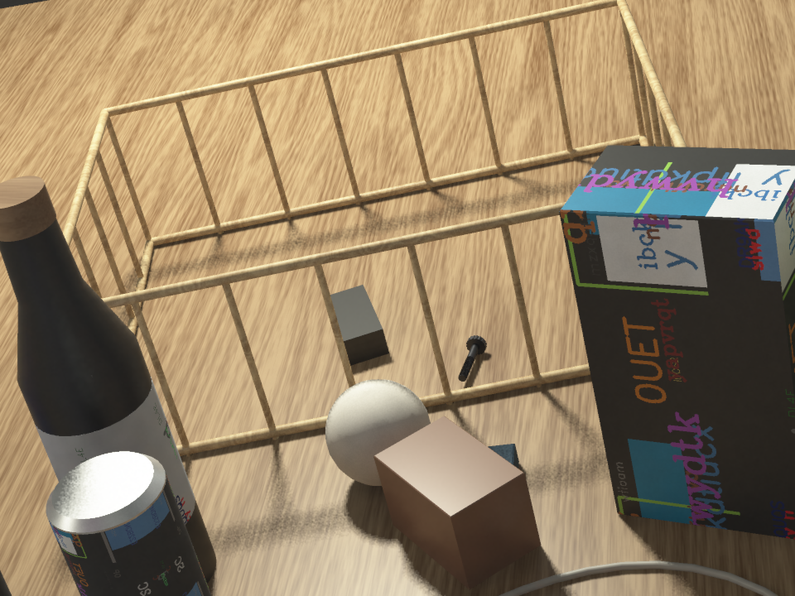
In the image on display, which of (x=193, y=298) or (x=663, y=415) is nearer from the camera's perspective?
(x=663, y=415)

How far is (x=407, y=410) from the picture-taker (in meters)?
0.84

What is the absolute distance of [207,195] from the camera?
3.760ft

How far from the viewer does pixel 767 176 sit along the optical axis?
70.2 cm

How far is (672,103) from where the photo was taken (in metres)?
1.18

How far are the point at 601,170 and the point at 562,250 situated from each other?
0.981 ft

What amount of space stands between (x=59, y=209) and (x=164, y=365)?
0.28 m

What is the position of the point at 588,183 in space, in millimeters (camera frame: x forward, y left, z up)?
(732, -87, 52)

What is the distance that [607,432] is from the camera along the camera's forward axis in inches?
30.65

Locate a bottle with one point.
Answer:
(82, 358)

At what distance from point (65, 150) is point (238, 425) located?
19.28 inches

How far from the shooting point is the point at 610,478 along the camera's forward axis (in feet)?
2.61

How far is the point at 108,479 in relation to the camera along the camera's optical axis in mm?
693

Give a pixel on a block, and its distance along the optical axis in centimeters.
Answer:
[358,325], 97.9 centimeters

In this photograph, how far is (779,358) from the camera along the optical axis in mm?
708

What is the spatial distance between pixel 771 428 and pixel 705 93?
0.50 m

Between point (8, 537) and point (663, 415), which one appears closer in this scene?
point (663, 415)

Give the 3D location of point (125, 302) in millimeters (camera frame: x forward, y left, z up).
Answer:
(877, 148, -2)

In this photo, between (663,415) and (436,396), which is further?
(436,396)
